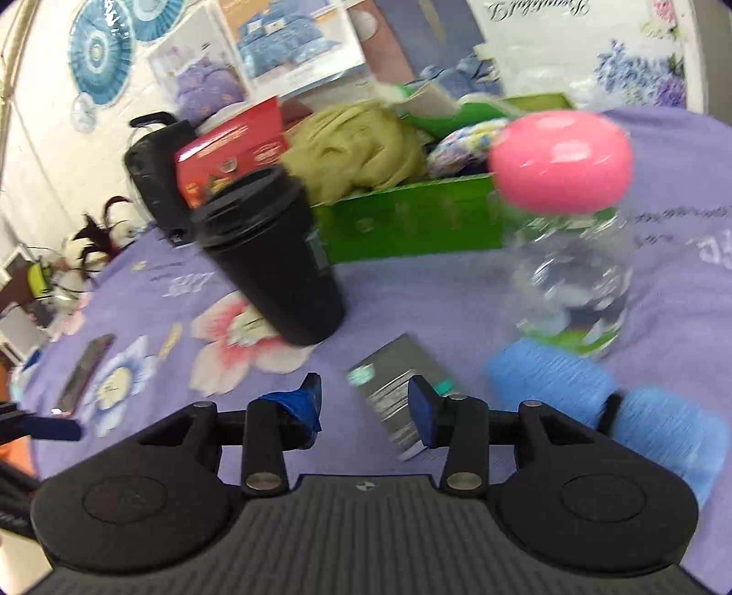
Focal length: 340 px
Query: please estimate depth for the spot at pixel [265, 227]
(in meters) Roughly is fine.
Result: Approximately 0.19 m.
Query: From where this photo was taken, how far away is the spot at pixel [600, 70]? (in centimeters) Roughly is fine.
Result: Approximately 30 cm.
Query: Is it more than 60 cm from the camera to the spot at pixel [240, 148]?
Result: No.
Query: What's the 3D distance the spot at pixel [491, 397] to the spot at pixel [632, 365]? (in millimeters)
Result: Approximately 87 mm.
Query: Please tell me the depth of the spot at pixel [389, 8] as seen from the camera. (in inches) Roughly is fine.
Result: Approximately 13 in.
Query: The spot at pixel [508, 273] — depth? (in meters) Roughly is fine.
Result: Approximately 0.24 m.
